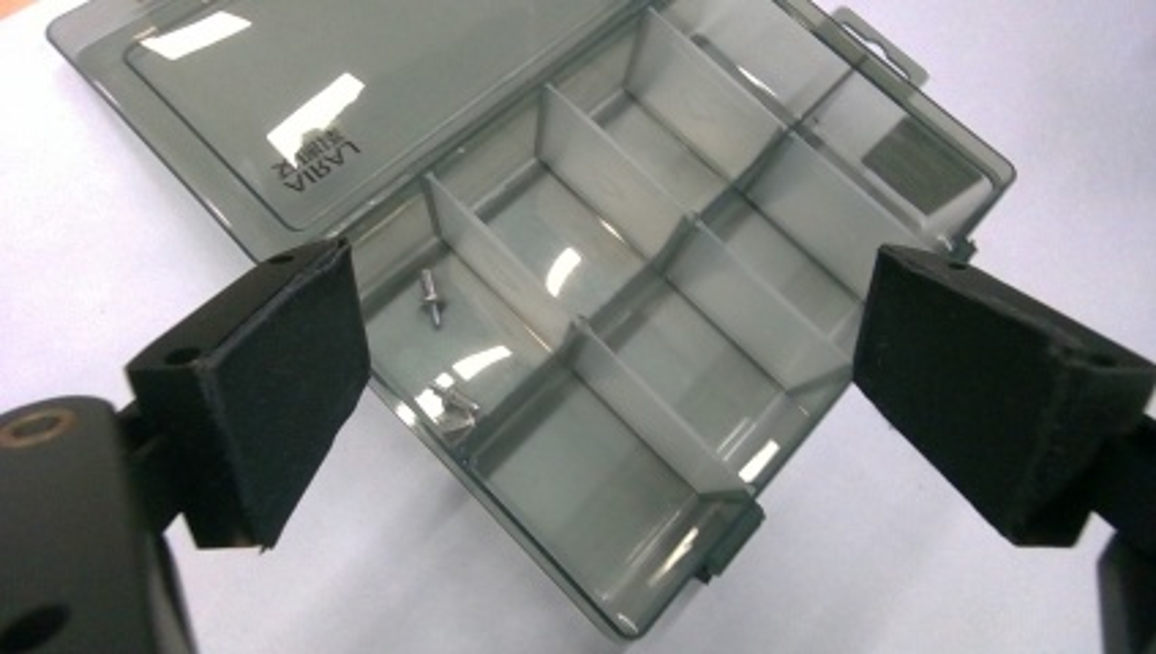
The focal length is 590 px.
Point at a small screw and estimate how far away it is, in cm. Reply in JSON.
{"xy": [432, 301], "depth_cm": 19.9}
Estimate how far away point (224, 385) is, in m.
0.062
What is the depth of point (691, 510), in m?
0.192
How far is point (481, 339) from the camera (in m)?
0.200
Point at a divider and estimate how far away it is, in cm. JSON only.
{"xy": [688, 94], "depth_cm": 21.3}
